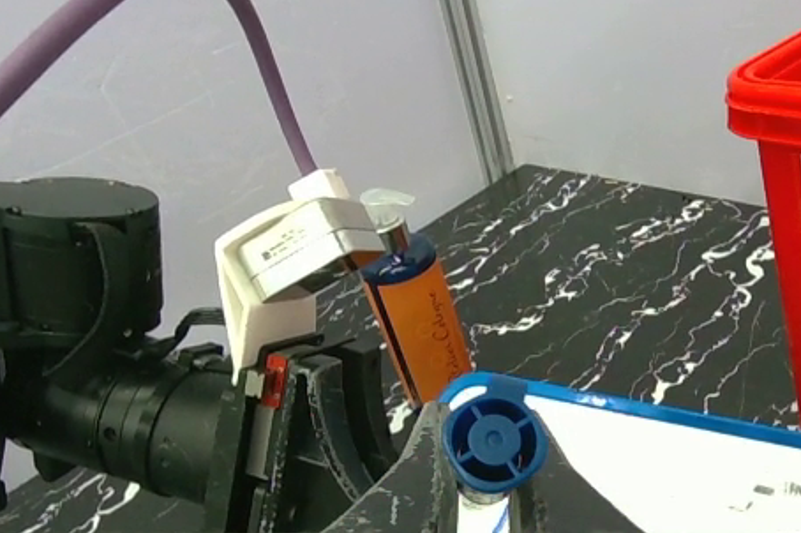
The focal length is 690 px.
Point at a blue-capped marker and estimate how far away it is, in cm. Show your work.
Pixel: (494, 436)
Opposite edges: (448, 458), (538, 421)
Span in the image = √((538 − 448)² + (458 − 421)²) = 97 px
Actual span ≈ 1.4 cm
Distance from the camera = focal length × actual span ÷ span in the image = 690 × 1.4 ÷ 97 = 10.0 cm
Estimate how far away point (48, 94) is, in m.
0.55
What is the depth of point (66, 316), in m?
0.26
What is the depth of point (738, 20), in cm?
59.1
